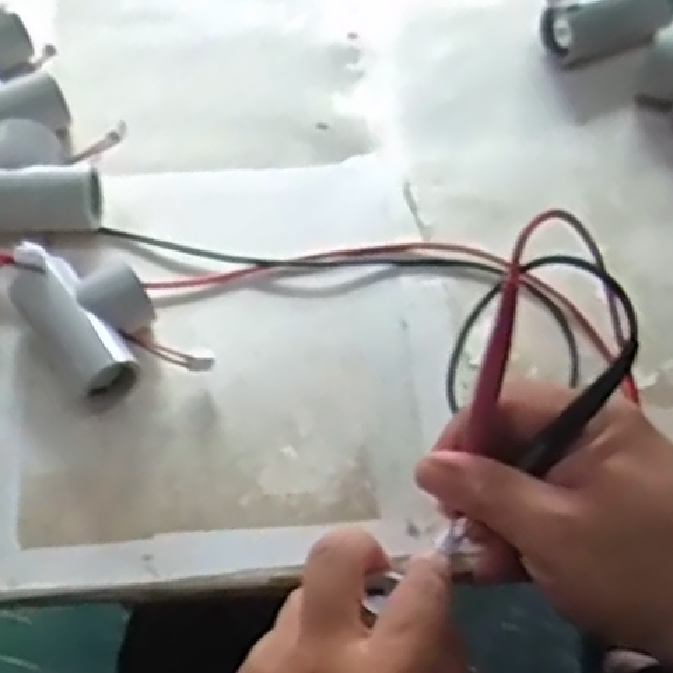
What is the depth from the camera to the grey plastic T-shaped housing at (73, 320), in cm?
47.4
